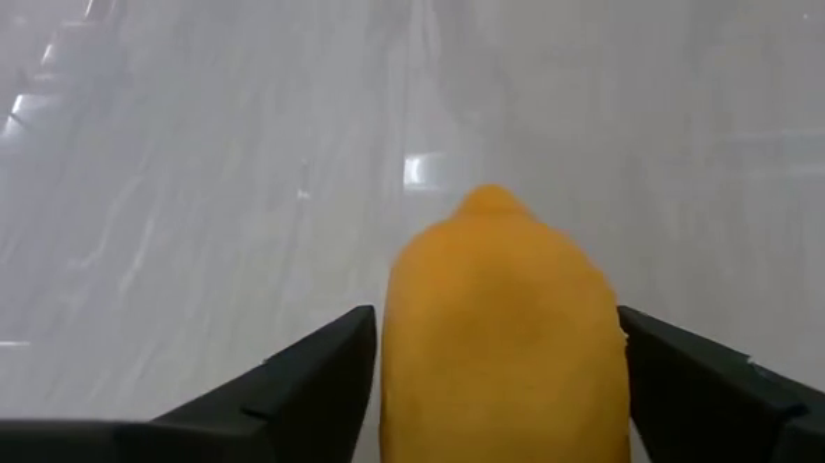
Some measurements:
Measure how far the yellow fruit is from the gripper's fingertips. A rough figure will do. Use a full sentence.
Answer: Measured at the fingertips, my distance to the yellow fruit is 4 centimetres.
